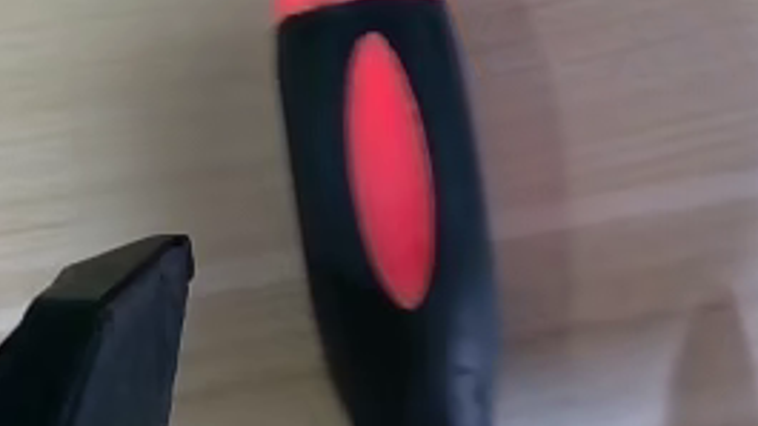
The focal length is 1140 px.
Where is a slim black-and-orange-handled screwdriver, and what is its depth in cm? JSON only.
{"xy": [367, 52], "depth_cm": 13.2}
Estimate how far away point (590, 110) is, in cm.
15.8
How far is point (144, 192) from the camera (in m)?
0.15
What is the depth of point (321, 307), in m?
0.14
